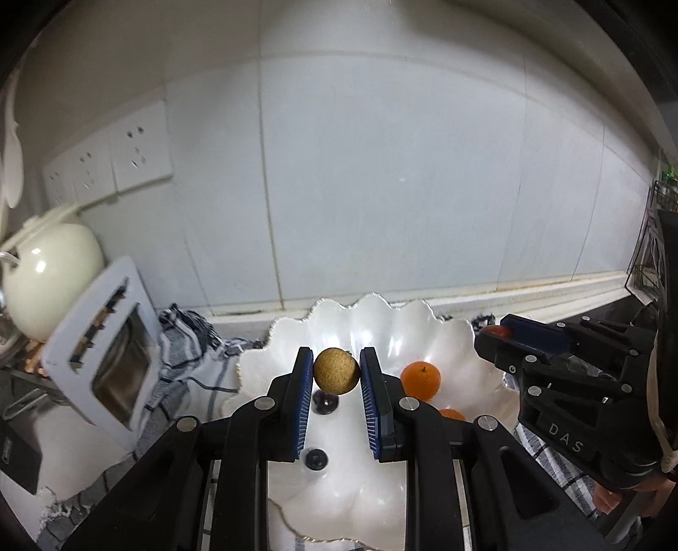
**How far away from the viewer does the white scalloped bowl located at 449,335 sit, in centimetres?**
About 29.4 centimetres

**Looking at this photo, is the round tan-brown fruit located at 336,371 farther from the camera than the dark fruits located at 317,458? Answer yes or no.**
No

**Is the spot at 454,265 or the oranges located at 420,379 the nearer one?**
The oranges located at 420,379

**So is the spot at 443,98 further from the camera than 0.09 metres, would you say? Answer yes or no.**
Yes

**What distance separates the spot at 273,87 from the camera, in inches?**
About 7.8 inches

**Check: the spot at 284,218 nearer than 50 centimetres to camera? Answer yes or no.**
Yes

